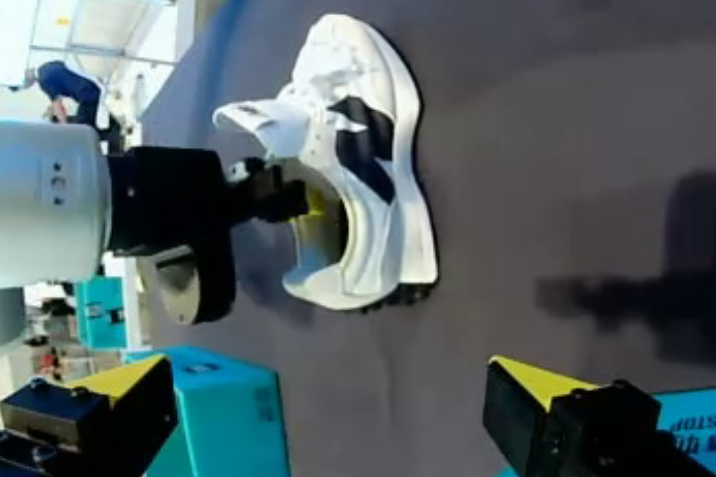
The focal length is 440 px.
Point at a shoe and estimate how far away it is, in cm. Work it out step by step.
Location: (345, 118)
Edges: (297, 61), (394, 291)
Size in the image = √((394 - 297)² + (291 - 61)²) = 250 px
Actual size ≈ 21.5 cm
Depth = focal length × actual size / size in the image = 440 × 21.5 / 250 = 37.8 cm
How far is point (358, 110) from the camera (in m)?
0.366
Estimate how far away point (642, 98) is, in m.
0.231
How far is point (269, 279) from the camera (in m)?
0.580
